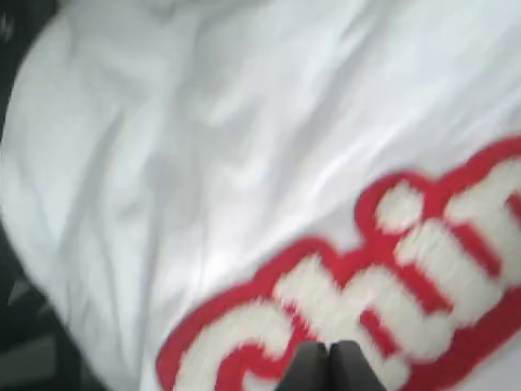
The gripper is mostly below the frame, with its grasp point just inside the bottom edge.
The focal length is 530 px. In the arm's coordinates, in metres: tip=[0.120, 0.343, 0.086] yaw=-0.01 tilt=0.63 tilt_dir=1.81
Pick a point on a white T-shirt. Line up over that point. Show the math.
White T-shirt: at (423, 178)
Spot straight below the gripper: (365, 381)
Offset right in the picture ≈ 0.025 m
Offset up in the picture ≈ 0.084 m
Picture right, in the arm's axes = (cos(yaw), sin(yaw)) = (cos(-0.01), sin(-0.01)) = (1.000, -0.010)
Picture up, in the arm's axes = (-sin(yaw), cos(yaw)) = (0.010, 1.000)
Move = offset right * picture right + offset up * picture up = 0.025 * (1.000, -0.010) + 0.084 * (0.010, 1.000) = (0.026, 0.084) m
Target = tip + move = (0.120, 0.343) + (0.026, 0.084) = (0.146, 0.427) m
Distance to move = sqrt(0.026^2 + 0.084^2) = 0.088 m
Lined up to begin with (within 0.02 m)? 0.088 >= 0.02, so no
